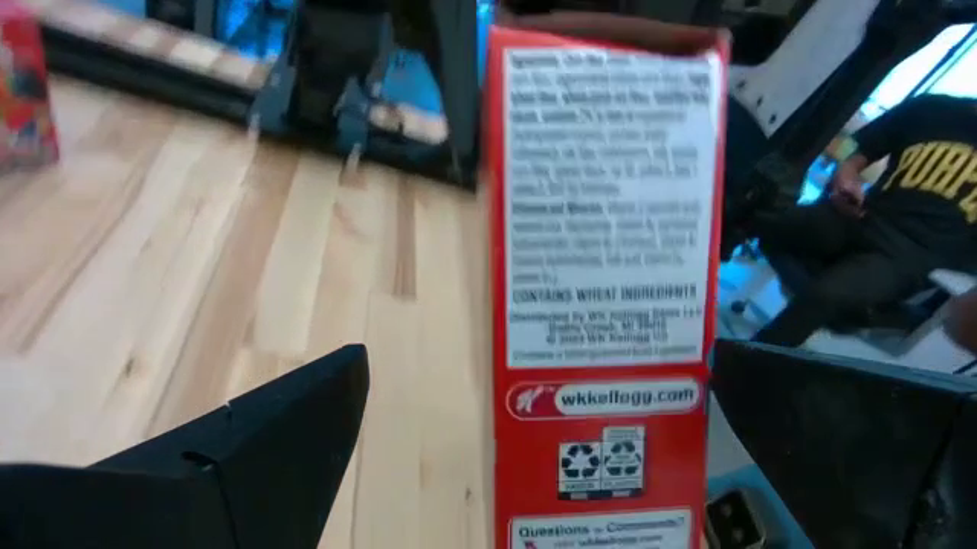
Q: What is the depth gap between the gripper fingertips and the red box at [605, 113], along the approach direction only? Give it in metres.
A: approximately 0.015 metres
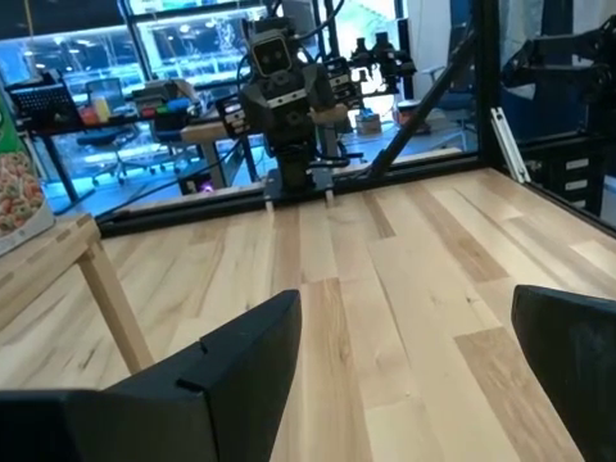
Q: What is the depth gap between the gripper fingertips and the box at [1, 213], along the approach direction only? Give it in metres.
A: approximately 0.107 metres
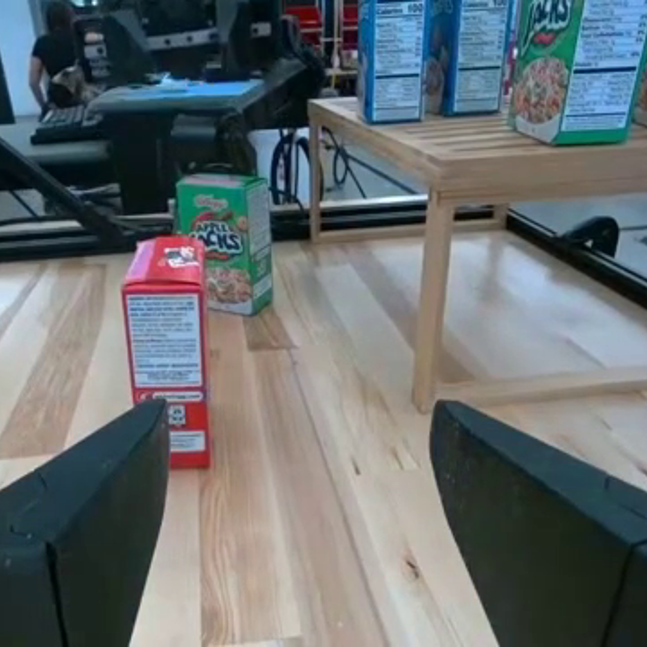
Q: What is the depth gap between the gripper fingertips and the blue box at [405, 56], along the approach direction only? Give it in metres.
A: approximately 0.386 metres
